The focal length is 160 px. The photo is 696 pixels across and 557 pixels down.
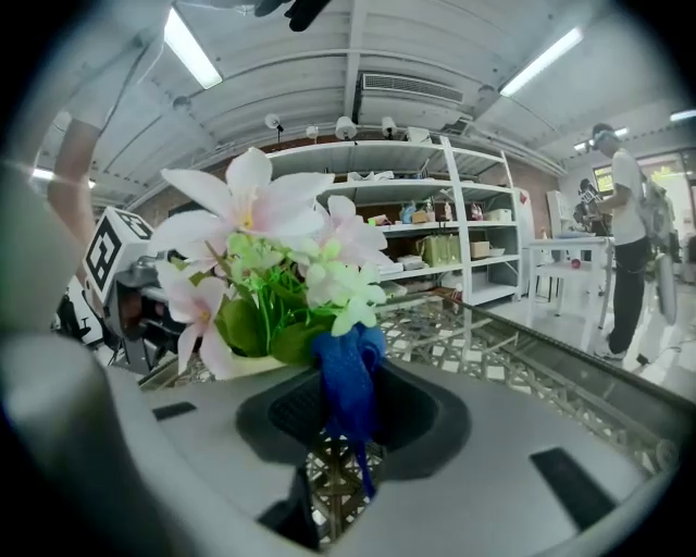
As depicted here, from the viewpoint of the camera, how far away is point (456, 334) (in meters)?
0.246

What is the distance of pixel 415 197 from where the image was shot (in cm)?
179.4

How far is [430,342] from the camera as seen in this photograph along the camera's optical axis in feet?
0.808

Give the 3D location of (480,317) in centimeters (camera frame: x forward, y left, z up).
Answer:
(27.0, -24.6, -8.0)

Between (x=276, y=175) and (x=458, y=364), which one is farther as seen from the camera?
(x=276, y=175)

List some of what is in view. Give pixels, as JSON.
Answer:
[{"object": "pot", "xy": [253, 367]}, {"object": "blue cloth", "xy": [345, 369]}, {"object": "person", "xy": [625, 249]}]

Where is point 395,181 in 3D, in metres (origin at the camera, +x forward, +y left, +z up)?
(1.329, -0.366, 0.856)

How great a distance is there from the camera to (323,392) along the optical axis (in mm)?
84

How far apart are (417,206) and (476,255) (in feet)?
3.167

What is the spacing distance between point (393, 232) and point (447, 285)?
123.1 cm

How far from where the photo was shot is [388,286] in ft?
4.788

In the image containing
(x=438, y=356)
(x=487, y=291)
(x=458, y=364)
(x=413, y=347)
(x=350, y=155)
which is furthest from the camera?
(x=487, y=291)

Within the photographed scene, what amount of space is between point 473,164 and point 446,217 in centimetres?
112.5

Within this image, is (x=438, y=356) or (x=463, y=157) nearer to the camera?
(x=438, y=356)

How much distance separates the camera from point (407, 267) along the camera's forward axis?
1459 mm

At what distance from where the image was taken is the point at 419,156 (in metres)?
1.514

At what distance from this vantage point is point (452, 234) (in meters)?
1.517

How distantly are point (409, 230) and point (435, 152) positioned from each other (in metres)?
0.988
